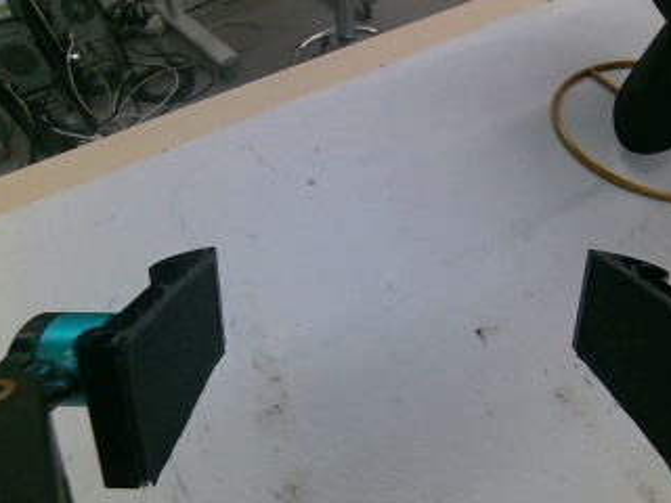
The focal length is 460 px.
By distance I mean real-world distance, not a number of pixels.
* **straight-line distance point (317, 95) to point (214, 126):** 91 mm
* **point (470, 353) depth value:** 243 mm
* **point (97, 99) z distance from camera:** 1403 mm
* **point (332, 307) z-depth:** 266 mm
* **point (3, 212) depth beyond point (135, 283):** 60 mm
* **dist point (3, 212) to point (470, 353):** 346 mm
* **point (214, 126) depth from viewpoint:** 388 mm
